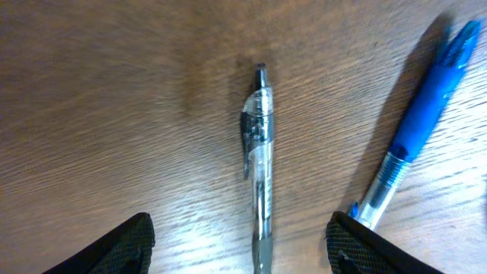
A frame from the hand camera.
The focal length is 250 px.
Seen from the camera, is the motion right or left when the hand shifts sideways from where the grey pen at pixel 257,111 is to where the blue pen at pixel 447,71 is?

right

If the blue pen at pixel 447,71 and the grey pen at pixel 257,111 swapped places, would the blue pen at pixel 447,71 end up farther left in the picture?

yes

